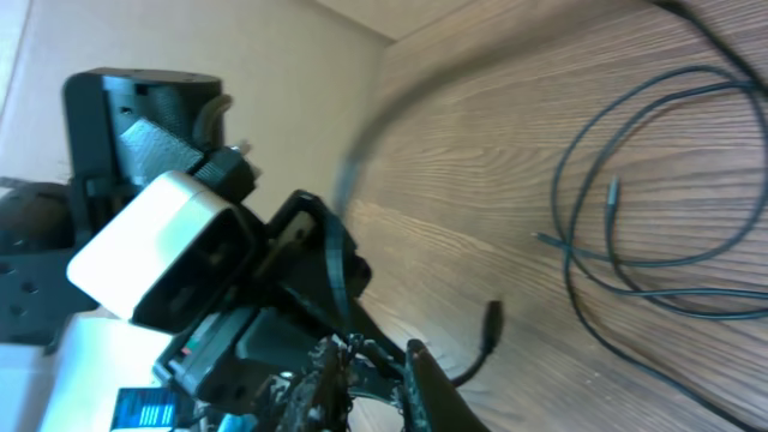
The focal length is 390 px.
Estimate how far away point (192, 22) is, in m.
0.786
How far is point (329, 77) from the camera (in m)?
0.915
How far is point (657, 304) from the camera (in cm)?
30.1
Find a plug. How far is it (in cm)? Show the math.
Position in the image: (491, 323)
Edge pixels: (491, 352), (494, 302)
Size in the image = sqrt((494 - 491)**2 + (352 - 302)**2) = 50 px
Real size ~ 5.8 cm
Depth = focal length * real size / size in the image = 390 * 5.8 / 50 = 45.2 cm
